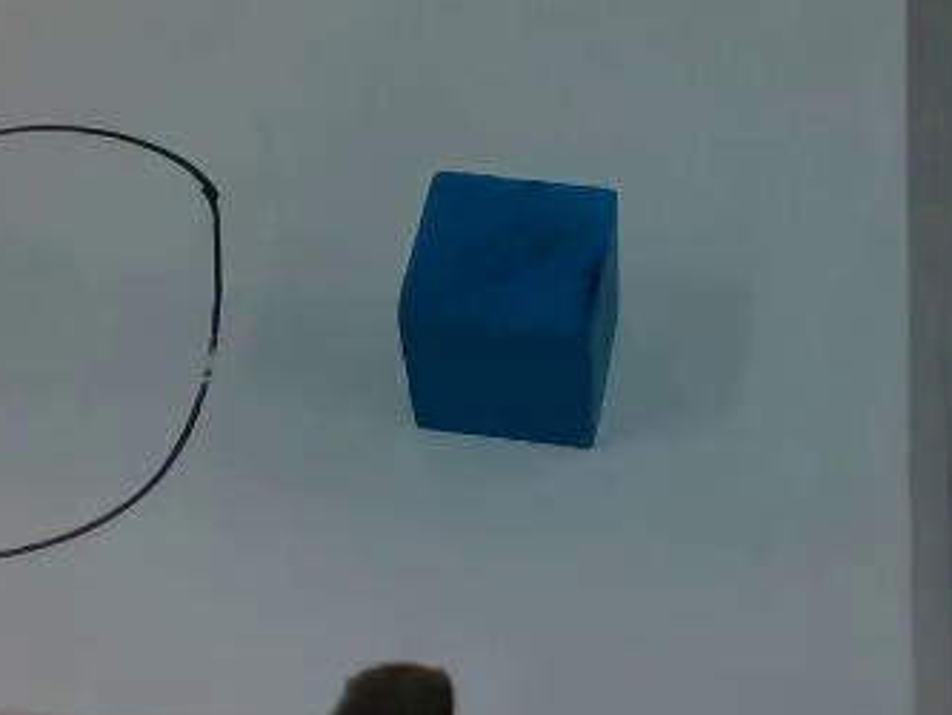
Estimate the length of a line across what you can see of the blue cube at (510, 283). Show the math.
Real span ≈ 6.8 cm
Endpoints: (493, 436), (522, 180)
Span in the image = √((522 − 493)² + (436 − 180)²) = 258 px
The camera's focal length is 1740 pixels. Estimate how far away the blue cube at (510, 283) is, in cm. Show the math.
Depth = focal length × real span ÷ span in the image = 1740 × 6.8 ÷ 258 = 45.9 cm
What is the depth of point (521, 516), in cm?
45.1
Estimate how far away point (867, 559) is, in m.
0.438
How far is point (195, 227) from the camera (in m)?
0.523
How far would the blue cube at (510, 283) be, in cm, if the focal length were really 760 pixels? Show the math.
Depth = focal length × real span ÷ span in the image = 760 × 6.8 ÷ 258 = 20.0 cm
